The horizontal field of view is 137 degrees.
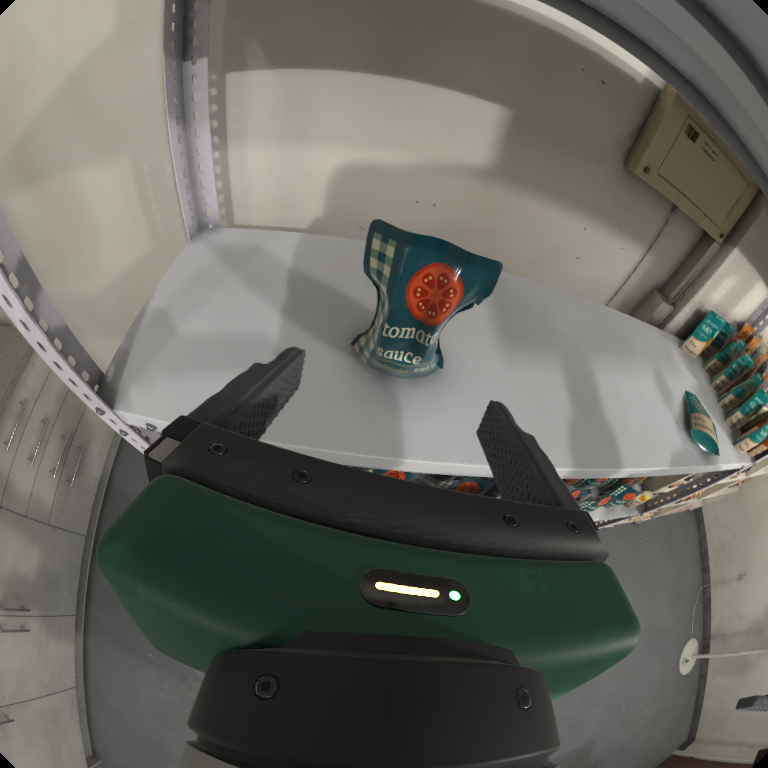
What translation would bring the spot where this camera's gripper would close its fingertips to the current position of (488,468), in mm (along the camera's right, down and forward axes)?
(88, 71, 88)

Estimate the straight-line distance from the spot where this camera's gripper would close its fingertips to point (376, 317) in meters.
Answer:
0.109

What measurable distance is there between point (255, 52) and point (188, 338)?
37.8cm

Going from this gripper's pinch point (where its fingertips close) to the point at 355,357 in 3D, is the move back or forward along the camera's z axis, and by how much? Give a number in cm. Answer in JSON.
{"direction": "forward", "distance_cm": 12.2}

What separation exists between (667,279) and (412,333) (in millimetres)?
633

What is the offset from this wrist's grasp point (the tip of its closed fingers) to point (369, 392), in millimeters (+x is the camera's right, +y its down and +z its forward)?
(-19, 2, 104)

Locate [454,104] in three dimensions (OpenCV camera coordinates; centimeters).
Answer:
(9.0, -35.7, 29.4)

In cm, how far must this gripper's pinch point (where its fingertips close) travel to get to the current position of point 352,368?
12.2

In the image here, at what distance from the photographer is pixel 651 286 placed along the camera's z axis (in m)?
0.486

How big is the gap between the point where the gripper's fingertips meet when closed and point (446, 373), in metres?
0.144

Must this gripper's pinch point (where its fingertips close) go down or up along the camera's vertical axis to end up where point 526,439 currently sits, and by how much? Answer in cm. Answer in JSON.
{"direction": "down", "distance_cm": 2.1}

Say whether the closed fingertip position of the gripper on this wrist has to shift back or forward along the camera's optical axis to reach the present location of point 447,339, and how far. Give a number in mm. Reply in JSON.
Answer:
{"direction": "forward", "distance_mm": 157}

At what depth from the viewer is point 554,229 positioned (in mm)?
435

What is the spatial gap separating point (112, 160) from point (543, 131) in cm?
68.2

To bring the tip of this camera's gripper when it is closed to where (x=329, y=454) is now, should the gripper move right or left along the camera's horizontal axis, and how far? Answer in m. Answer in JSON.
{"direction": "left", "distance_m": 0.051}

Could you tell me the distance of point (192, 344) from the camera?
282 mm

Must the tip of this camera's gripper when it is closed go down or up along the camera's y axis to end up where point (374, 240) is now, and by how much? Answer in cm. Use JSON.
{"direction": "up", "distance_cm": 11.0}

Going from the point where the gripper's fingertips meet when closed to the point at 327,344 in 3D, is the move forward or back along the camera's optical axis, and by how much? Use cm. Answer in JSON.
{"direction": "forward", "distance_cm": 12.5}

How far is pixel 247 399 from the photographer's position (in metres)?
0.111

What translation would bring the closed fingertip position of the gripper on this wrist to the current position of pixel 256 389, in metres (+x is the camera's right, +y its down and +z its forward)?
(-0.057, -0.003, -0.066)
